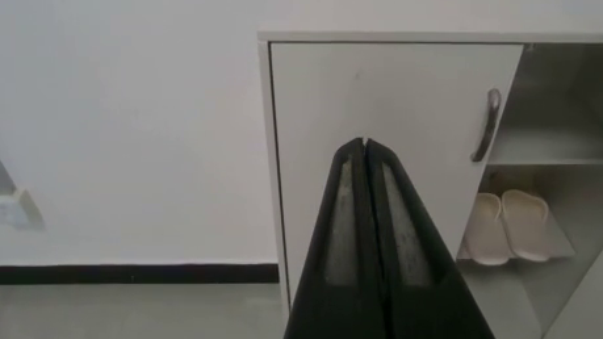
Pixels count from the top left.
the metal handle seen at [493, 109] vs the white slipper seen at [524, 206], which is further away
The white slipper.

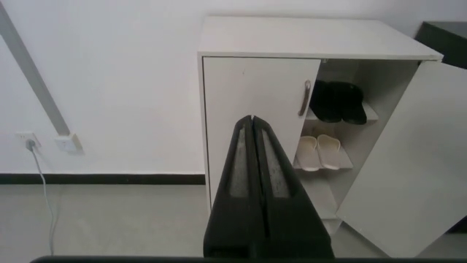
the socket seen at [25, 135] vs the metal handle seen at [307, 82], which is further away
The socket.

